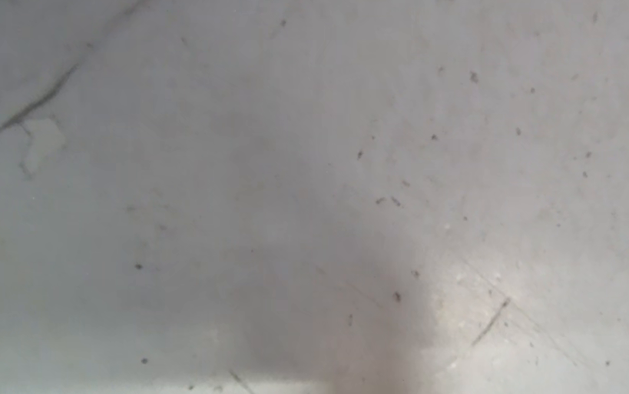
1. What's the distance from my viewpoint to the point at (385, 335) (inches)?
Its depth is about 4.4 inches.
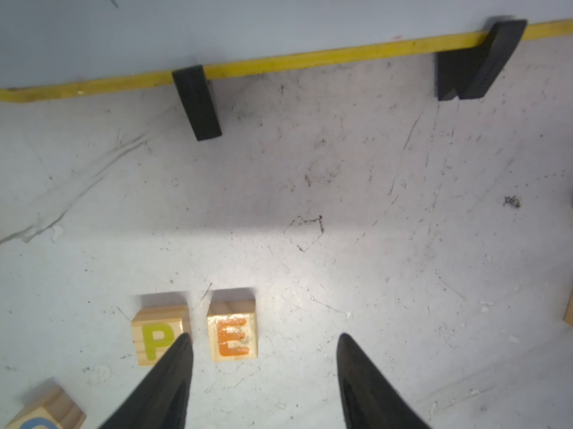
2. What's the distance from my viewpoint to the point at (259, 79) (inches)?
Its depth is about 5.3 inches.
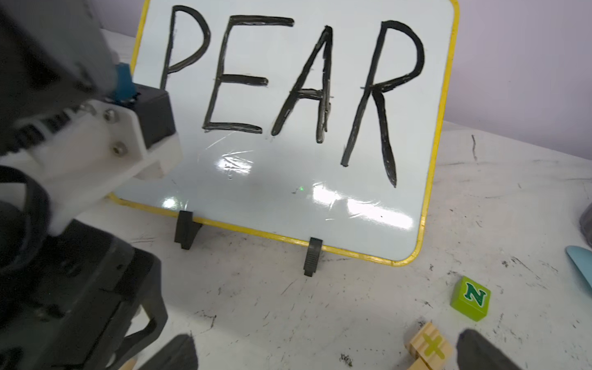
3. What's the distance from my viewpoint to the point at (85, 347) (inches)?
Its depth is about 4.8 inches.
